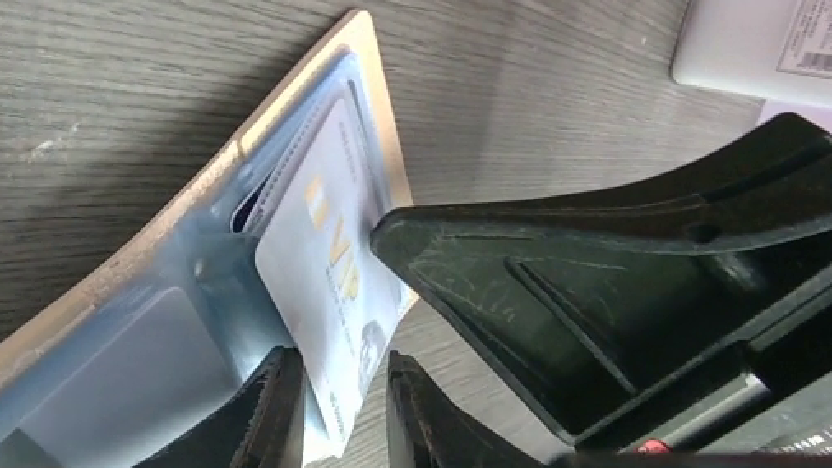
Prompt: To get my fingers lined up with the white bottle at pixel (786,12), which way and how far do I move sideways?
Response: Right 217 millimetres

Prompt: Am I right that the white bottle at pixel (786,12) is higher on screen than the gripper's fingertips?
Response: Yes

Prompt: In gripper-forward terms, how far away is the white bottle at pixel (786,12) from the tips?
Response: 222 millimetres

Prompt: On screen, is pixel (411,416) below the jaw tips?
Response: Yes

